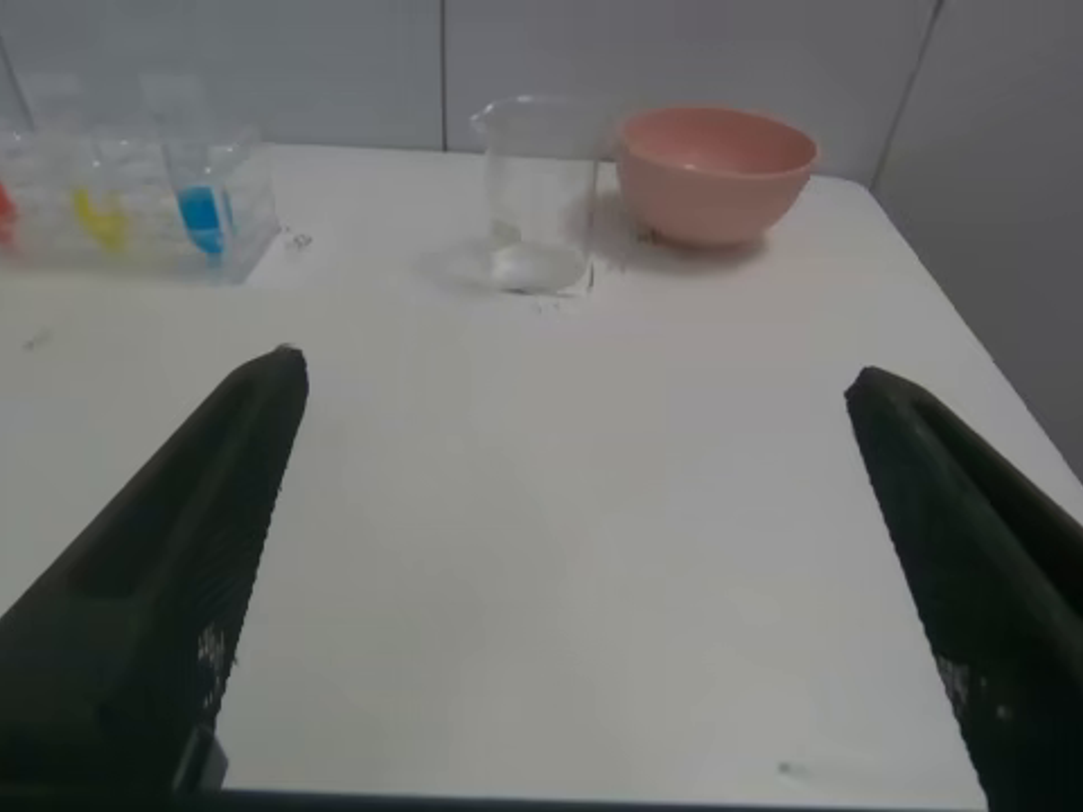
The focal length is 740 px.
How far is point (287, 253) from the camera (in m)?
0.528
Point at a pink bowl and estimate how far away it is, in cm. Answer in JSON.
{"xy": [743, 147], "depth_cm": 58.2}
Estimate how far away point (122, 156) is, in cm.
47.6
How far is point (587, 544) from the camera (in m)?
0.331
